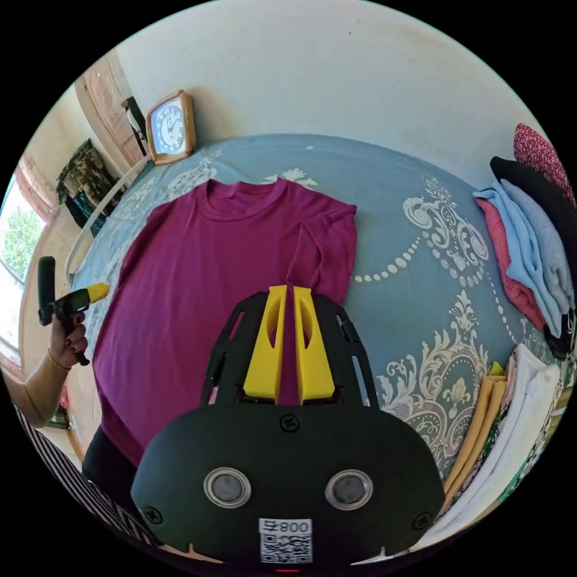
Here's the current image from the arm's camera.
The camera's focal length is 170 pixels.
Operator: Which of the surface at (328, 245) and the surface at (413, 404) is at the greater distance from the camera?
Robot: The surface at (328, 245)
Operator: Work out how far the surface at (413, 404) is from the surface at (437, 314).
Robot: 14.0 cm
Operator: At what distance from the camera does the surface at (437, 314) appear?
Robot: 20.1 cm
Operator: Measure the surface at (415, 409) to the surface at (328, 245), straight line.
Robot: 28.2 cm
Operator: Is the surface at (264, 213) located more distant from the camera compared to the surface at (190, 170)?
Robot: Nope
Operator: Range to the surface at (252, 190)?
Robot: 33.3 cm
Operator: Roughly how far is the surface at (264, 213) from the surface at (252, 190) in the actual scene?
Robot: 8.4 cm
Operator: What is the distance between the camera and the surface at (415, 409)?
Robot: 15.9 cm
